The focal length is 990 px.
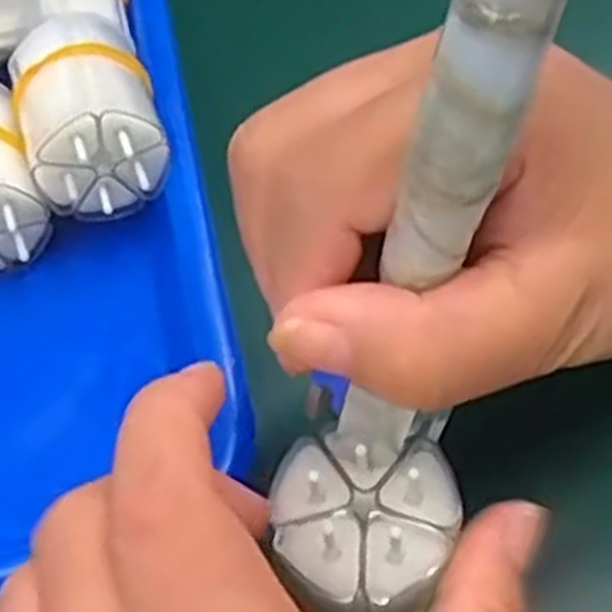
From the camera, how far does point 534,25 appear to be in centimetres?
13.6

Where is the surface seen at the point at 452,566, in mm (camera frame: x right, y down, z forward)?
(29, 51, 203)

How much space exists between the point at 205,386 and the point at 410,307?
1.76 inches

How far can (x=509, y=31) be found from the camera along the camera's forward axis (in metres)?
0.137

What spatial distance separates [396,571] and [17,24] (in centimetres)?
20.3

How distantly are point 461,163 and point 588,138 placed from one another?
0.114 ft

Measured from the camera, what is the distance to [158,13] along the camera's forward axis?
0.332 meters

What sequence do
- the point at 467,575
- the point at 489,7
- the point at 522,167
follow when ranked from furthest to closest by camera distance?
the point at 467,575 > the point at 522,167 > the point at 489,7

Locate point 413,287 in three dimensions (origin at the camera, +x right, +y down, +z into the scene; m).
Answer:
(0.020, -0.004, 0.183)

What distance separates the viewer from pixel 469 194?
163mm

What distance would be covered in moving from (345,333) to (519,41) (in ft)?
0.214

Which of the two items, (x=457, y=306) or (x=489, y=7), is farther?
(x=457, y=306)

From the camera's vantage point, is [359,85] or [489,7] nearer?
[489,7]

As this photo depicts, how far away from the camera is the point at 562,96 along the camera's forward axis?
6.92 inches

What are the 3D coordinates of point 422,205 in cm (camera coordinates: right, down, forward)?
(2.0, -1.7, 16.7)

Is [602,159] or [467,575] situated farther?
[467,575]

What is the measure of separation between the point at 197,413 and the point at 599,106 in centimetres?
9.4

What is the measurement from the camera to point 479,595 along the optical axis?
19.8 cm

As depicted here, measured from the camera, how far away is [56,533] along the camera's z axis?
19.2cm

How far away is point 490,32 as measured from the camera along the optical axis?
138mm

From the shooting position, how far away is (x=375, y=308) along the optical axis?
0.180m

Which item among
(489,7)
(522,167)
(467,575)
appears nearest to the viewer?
(489,7)

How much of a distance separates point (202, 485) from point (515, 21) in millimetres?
94
